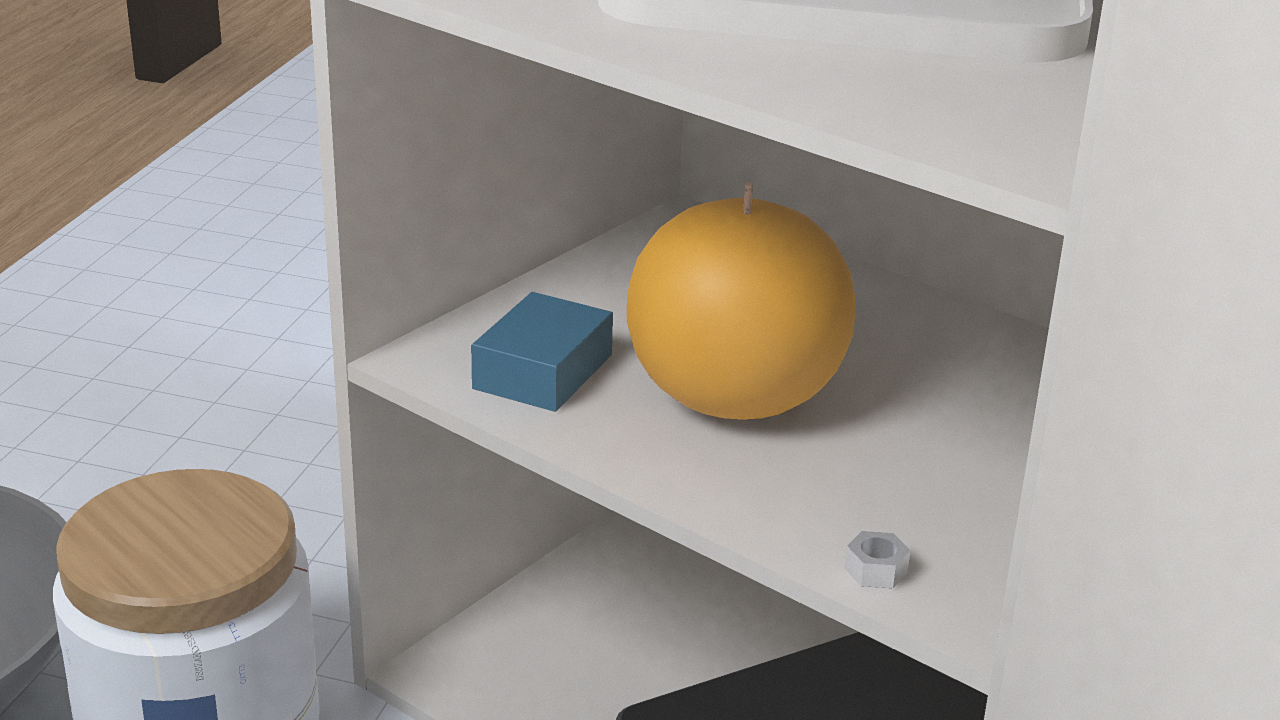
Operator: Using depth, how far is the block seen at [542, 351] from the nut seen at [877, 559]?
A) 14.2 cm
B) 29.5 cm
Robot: A) 14.2 cm
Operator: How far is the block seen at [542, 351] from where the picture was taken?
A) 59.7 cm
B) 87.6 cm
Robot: A) 59.7 cm
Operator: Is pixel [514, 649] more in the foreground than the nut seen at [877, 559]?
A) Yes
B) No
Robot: B) No
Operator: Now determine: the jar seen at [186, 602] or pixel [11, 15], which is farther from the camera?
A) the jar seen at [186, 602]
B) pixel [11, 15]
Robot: B) pixel [11, 15]
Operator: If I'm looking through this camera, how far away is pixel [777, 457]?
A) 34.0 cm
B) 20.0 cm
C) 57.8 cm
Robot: C) 57.8 cm
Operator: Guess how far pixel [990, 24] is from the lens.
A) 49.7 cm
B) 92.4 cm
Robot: A) 49.7 cm
